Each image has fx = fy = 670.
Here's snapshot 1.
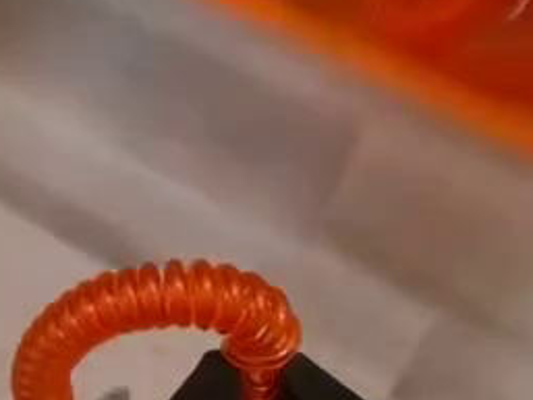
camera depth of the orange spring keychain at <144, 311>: 10.0cm.
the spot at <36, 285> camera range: 26.1cm.
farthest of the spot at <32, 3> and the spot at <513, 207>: The spot at <32, 3>.
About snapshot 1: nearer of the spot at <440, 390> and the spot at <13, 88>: The spot at <440, 390>.
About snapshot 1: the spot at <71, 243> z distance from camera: 25.7cm.
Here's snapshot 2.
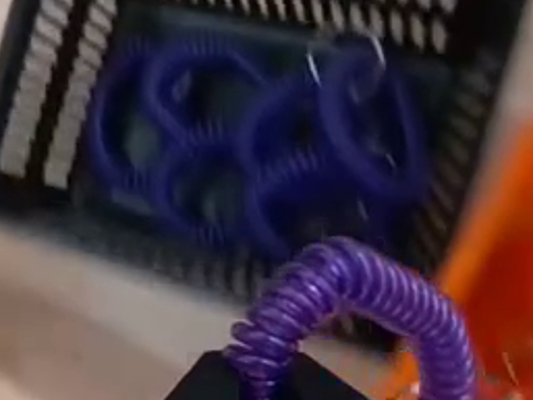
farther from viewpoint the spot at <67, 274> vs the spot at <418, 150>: The spot at <67, 274>.
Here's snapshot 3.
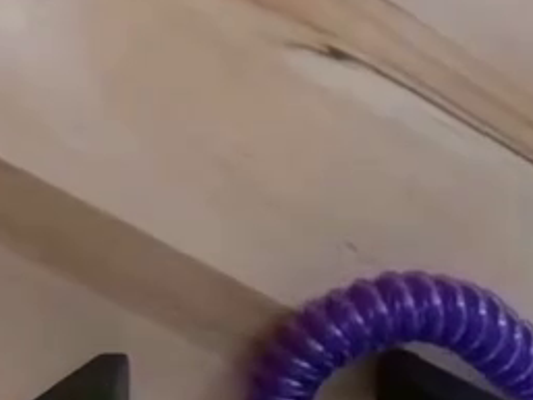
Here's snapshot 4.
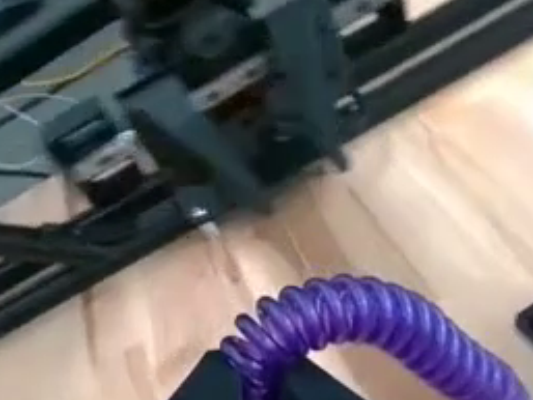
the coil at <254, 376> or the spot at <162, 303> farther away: The spot at <162, 303>.
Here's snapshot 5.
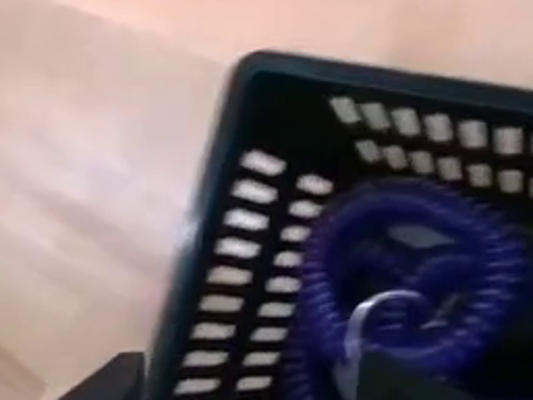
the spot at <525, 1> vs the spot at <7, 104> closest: The spot at <525, 1>.
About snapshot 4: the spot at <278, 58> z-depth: 30.9cm.
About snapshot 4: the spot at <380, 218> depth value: 47.9cm.
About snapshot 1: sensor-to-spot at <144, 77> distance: 25.0cm.
